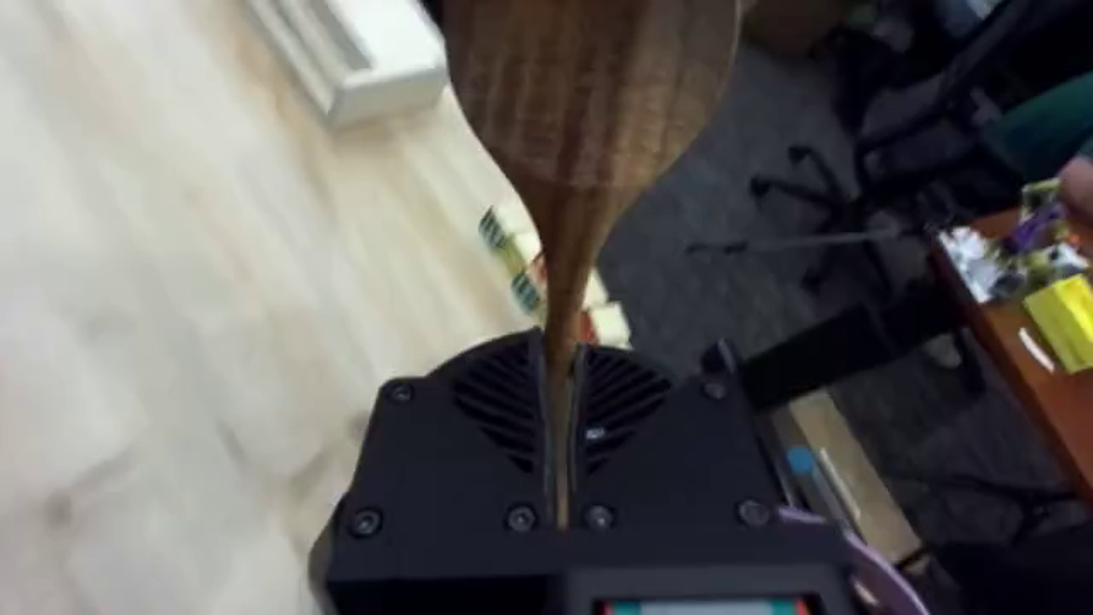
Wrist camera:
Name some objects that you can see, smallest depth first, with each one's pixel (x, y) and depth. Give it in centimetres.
- small white block: [608, 322]; 49.5 cm
- small white block: [596, 294]; 50.0 cm
- white box: [356, 60]; 50.2 cm
- small white block: [528, 245]; 52.7 cm
- small white block: [511, 214]; 53.4 cm
- brown wooden desk: [1059, 402]; 118.8 cm
- cardboard box: [841, 484]; 176.3 cm
- black office chair: [924, 134]; 193.0 cm

